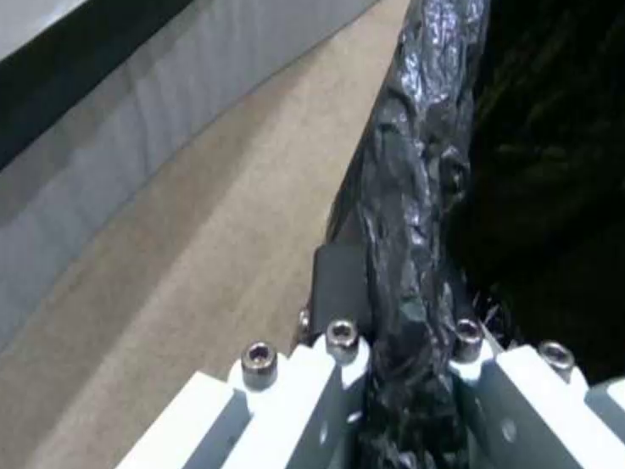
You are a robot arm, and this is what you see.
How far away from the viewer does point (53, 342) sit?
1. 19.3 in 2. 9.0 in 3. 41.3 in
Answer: 1
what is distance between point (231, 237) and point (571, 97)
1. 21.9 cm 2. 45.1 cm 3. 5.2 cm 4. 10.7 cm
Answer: 2
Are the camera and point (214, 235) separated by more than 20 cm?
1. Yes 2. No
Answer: 1
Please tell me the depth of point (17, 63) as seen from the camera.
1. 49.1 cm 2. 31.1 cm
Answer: 2
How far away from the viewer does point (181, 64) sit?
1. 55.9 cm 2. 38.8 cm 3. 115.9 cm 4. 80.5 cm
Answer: 1
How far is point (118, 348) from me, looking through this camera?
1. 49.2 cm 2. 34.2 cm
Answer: 1
